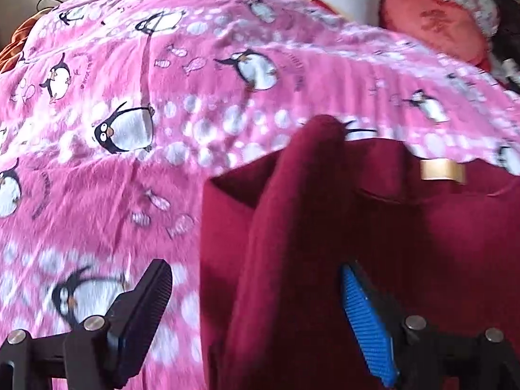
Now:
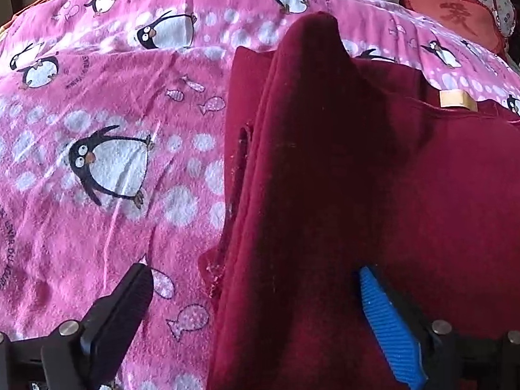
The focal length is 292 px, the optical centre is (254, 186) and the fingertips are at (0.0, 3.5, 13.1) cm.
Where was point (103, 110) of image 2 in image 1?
[73, 248]
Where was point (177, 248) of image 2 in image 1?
[167, 383]
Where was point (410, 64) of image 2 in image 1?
[392, 132]
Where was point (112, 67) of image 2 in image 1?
[74, 187]
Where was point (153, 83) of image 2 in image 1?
[117, 205]
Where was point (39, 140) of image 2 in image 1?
[21, 283]
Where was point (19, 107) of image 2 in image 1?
out of view
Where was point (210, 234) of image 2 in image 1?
[193, 368]
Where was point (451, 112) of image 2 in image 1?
[437, 194]
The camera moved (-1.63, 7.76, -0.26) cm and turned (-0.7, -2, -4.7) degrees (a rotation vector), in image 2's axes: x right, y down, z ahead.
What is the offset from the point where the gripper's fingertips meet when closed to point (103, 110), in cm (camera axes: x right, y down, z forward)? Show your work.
Match in image 1: (73, 248)
Lens distortion: too large to triangulate
Depth: about 16.8 cm
Right of the camera: about -9.9 cm
Down from the camera: about -4.9 cm
Offset = (right, down, depth) - fingertips = (-9.9, -4.9, 16.8) - (0.0, 3.5, 13.1) = (-9.9, -8.4, 3.7) cm
Between the fingers? no
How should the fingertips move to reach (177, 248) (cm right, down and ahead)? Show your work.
Match in image 1: (167, 383)
Lens distortion: too large to triangulate
Depth: about 14.1 cm
Right of the camera: about -3.9 cm
Down from the camera: about 3.1 cm
Offset = (right, down, depth) - fingertips = (-3.9, 3.1, 14.1) - (0.0, 3.5, 13.1) = (-3.9, -0.4, 1.0) cm
Between the fingers? maybe
